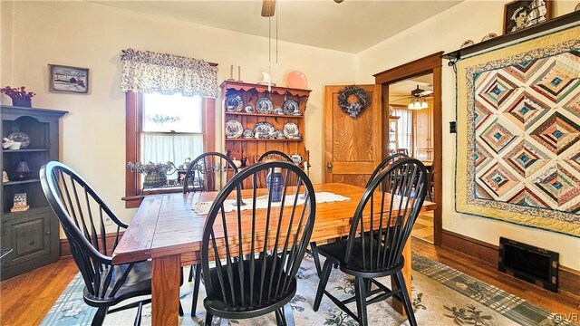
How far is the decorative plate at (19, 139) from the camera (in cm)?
244.7
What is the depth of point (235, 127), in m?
3.330
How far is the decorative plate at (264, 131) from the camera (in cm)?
350.6
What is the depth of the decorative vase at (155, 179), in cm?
292.4
